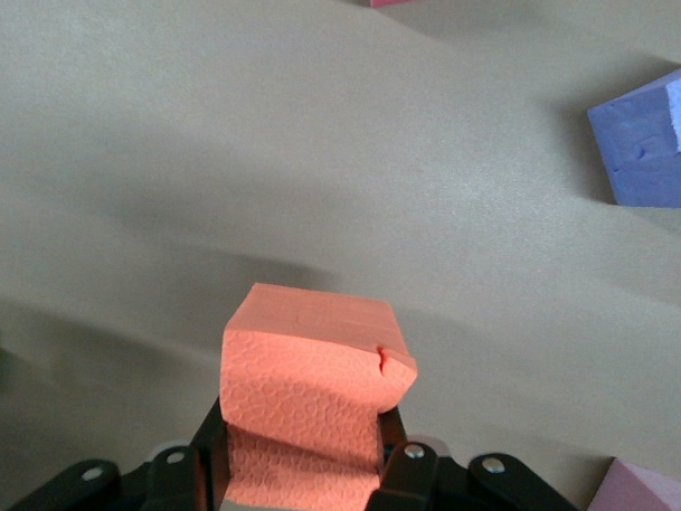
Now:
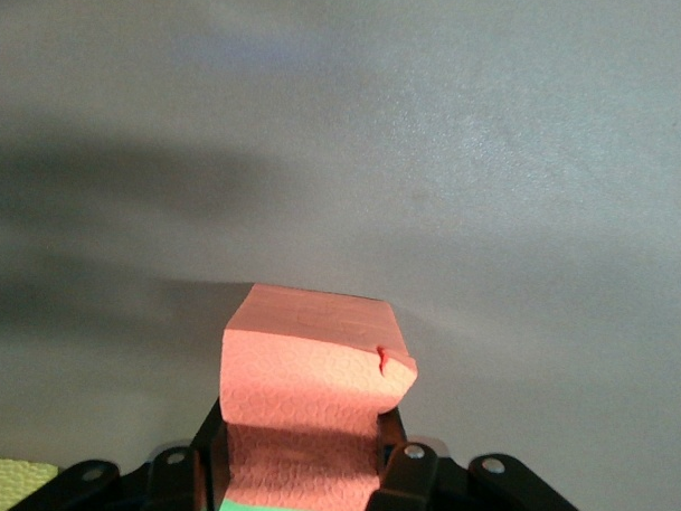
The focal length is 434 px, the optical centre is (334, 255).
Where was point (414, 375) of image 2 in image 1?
moved
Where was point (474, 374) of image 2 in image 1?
[82, 320]
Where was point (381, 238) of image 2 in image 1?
[12, 205]
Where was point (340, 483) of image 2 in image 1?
moved
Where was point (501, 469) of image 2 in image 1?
on the gripper
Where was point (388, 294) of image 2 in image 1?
[17, 247]
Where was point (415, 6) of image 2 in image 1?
[36, 44]
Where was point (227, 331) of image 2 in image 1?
moved
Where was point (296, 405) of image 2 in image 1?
moved
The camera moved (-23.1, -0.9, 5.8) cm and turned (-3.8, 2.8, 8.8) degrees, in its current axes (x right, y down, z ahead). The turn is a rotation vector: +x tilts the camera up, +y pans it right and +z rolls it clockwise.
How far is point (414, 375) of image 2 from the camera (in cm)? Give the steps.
In image 1: it moved, so can't triangulate
Estimated depth ~ 12.8 cm
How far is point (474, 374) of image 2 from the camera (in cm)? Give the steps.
In image 1: (82, 320)
Lens distortion: small
With the camera's turn undone = (82, 320) rotated by (3.8, -2.8, -8.8) degrees = (67, 332)
Disparity in x = 67 - 474 = -407 px
Pixels from centre = 67 - 334 = -267 px
Depth = (focal length * move right - pixels from centre * move ahead) / disparity = (434 * (-23.1) - (-267) * 5.8) / (-407) = (-10025.4 - (-1548.6)) / (-407) = -8476.8 / (-407) = 20.8 cm
